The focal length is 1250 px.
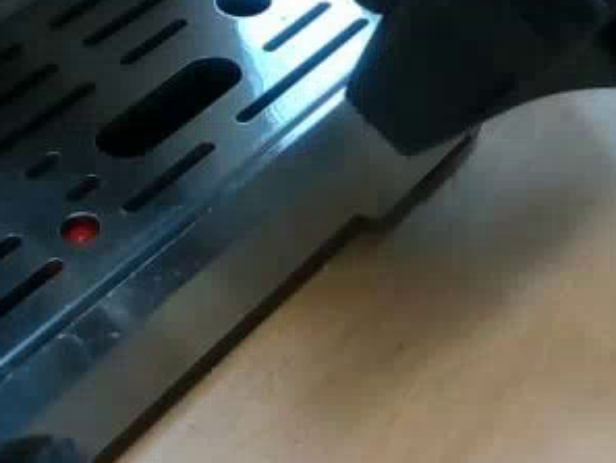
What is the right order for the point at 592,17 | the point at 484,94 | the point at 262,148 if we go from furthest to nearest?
1. the point at 262,148
2. the point at 484,94
3. the point at 592,17

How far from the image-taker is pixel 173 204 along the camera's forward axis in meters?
0.365

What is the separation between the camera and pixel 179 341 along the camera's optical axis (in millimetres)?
355

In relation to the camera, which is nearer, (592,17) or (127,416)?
(592,17)

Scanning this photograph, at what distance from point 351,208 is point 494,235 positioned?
0.201 ft

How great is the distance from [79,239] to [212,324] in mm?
44

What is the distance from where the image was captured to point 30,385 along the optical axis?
32.4cm

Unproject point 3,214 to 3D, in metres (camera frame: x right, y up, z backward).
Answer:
(-0.084, 0.005, -0.363)

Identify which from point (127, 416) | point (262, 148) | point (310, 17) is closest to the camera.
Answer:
point (127, 416)

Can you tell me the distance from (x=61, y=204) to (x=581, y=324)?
0.551 ft

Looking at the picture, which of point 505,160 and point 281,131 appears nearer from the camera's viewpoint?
point 281,131

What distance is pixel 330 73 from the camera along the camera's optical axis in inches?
15.93

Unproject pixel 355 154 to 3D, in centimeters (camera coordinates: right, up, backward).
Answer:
(1.5, 2.4, -39.6)

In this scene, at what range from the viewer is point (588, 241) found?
17.01 inches

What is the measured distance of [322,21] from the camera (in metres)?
0.425

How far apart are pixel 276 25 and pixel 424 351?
11.9 centimetres

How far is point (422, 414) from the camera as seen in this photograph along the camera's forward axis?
0.381 meters

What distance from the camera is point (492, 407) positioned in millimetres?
382

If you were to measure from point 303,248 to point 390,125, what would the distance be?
0.100 metres

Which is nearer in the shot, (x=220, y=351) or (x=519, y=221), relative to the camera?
(x=220, y=351)

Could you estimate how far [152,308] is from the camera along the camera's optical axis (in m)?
0.345

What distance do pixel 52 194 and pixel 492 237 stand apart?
15.2 centimetres

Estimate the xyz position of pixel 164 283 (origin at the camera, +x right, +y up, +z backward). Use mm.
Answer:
(-39, -14, -349)
